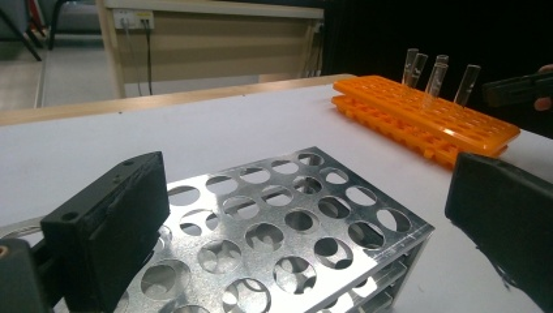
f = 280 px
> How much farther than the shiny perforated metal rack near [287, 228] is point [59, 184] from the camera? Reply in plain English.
The gap is 11.5 cm.
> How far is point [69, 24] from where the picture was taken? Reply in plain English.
316.3 cm, roughly.
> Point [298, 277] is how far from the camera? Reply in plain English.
Estimated at 12.2 cm.
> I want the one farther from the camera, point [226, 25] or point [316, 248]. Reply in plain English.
It would be point [226, 25].
